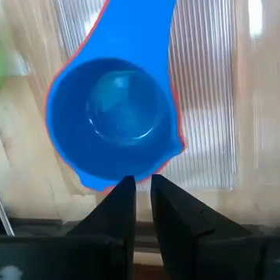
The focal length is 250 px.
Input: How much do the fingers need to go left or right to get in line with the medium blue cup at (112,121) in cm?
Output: left 1.5
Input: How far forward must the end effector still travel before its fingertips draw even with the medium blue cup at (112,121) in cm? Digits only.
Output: 9.4
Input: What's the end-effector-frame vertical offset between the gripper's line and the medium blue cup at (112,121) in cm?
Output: up 0.4
